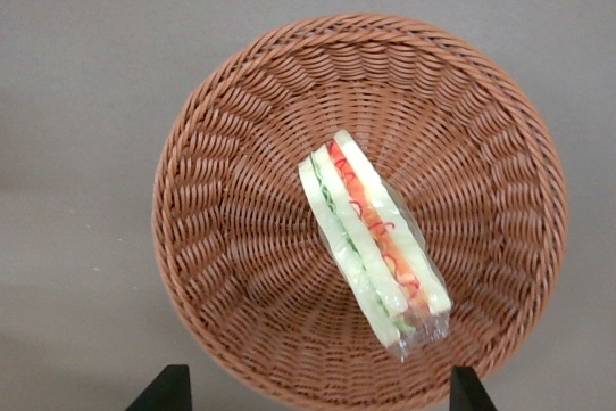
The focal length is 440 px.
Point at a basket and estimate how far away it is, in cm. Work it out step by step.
Location: (440, 120)
Edges: (155, 197), (565, 234)
Size in the image = √((565 - 155)² + (234 - 197)²) = 412 px
Real size ≈ 28.8 cm
Distance from the camera = focal length × real size / size in the image = 440 × 28.8 / 412 = 30.8 cm
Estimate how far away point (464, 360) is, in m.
0.34
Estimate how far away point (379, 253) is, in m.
0.27
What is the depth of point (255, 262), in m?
0.36
